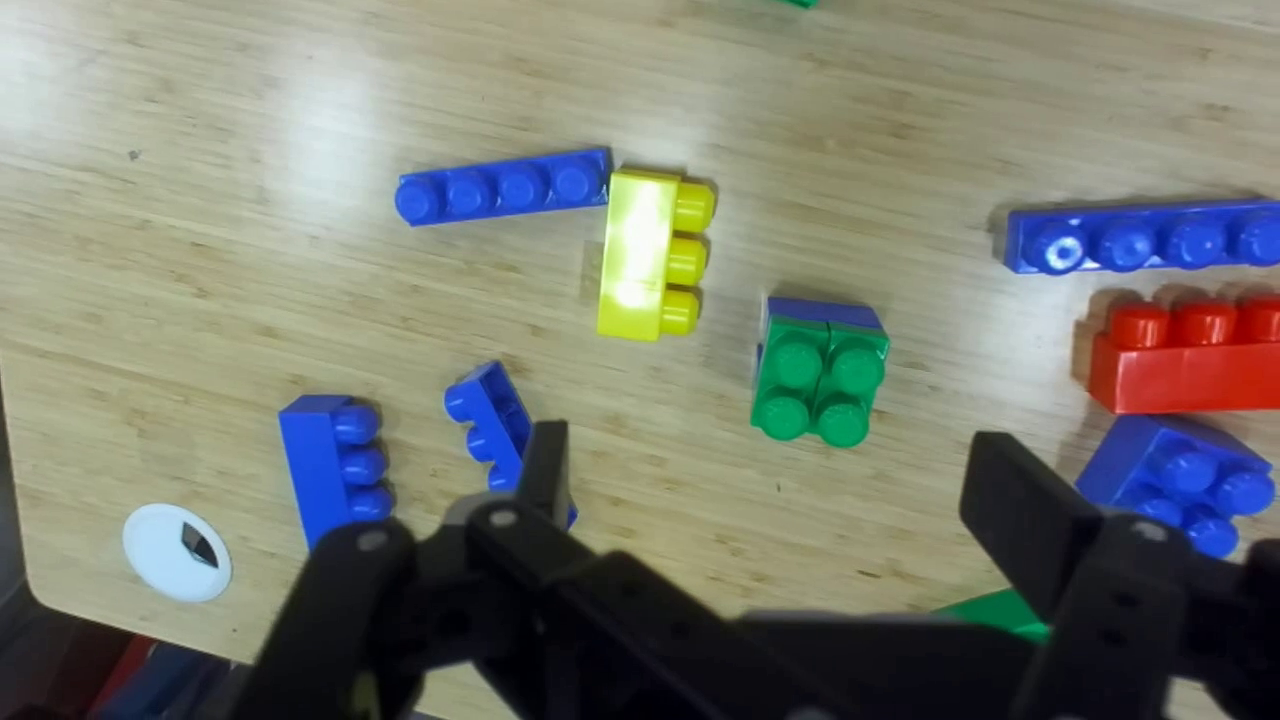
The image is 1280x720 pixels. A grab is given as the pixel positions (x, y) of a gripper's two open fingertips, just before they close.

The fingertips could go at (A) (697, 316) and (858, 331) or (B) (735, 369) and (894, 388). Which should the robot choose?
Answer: B

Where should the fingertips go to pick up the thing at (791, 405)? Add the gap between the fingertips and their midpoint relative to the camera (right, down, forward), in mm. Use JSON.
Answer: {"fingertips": [[740, 364], [889, 388]], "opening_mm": 85, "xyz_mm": [99, 7, 420]}

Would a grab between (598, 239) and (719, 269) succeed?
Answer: Yes

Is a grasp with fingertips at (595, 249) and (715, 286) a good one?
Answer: Yes

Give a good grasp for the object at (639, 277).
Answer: [[595, 244], [723, 264]]

